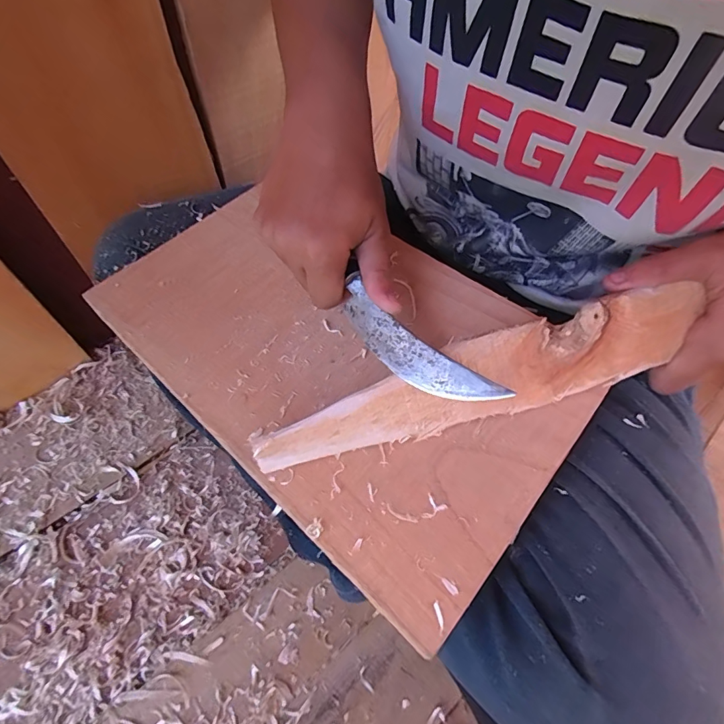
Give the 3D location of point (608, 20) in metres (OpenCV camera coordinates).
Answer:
(0.110, -0.152, 0.191)

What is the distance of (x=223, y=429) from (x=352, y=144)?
19.1 cm

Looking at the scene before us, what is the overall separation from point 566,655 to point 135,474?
1.382 feet

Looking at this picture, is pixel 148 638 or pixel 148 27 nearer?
pixel 148 27

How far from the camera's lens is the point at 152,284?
0.32m

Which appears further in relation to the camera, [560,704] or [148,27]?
[148,27]

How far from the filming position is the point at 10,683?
1.214ft

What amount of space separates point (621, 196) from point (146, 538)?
1.616 ft

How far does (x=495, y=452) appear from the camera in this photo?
253 millimetres

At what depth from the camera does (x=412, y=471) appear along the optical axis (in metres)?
0.25

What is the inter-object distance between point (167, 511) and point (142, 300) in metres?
0.24

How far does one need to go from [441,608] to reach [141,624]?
12.90 inches

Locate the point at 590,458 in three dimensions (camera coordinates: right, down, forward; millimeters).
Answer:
(140, 59, 274)

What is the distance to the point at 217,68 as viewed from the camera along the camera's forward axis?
396 mm

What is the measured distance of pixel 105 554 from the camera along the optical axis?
42.0cm

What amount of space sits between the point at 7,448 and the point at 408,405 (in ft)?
1.57

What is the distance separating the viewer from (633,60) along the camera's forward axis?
198 millimetres

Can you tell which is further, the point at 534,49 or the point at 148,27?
the point at 148,27

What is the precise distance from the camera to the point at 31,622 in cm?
39.1

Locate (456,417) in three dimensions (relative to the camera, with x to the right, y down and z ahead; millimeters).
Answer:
(53, 31, 249)

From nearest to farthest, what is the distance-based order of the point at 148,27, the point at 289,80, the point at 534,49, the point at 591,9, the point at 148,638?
1. the point at 591,9
2. the point at 534,49
3. the point at 289,80
4. the point at 148,27
5. the point at 148,638

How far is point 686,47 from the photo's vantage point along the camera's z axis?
0.604 feet

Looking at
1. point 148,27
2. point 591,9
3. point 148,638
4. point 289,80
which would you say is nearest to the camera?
point 591,9
